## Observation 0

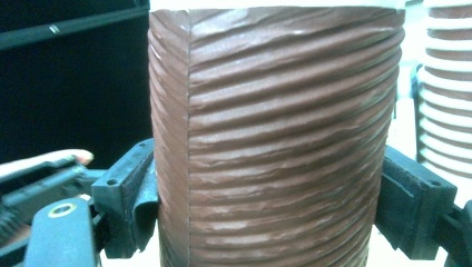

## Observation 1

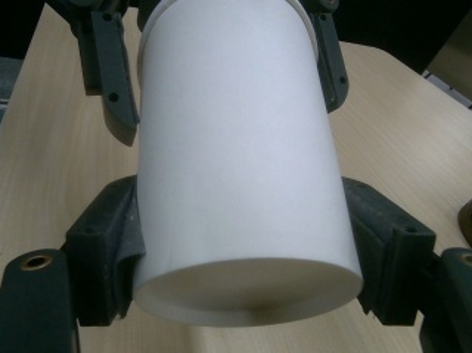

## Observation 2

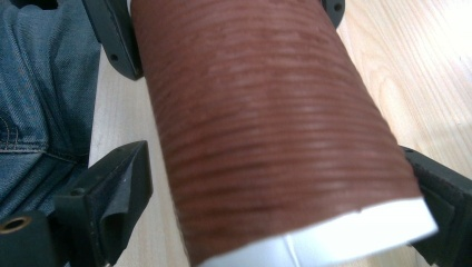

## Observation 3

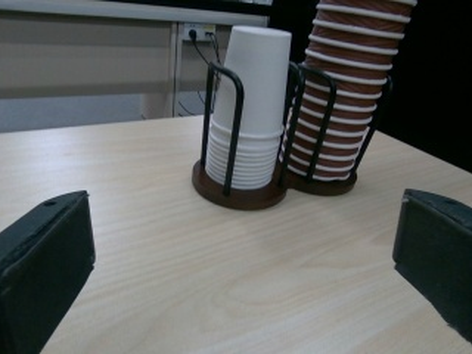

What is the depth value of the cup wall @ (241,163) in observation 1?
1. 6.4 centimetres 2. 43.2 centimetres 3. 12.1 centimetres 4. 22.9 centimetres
1

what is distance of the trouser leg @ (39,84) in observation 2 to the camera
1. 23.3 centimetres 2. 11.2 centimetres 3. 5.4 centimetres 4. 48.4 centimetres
1

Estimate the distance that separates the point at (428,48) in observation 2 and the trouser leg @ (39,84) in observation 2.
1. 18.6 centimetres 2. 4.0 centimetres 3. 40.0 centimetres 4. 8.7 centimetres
3

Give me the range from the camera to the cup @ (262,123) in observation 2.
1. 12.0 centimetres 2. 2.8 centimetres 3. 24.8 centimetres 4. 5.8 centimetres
4

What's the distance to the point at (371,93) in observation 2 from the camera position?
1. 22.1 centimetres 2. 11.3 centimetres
1

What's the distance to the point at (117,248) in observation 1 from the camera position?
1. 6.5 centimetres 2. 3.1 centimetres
1

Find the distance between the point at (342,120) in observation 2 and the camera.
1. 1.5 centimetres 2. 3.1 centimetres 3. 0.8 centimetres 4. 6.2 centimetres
4

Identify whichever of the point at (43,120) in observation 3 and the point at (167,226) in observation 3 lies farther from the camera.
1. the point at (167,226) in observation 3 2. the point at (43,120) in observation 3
2

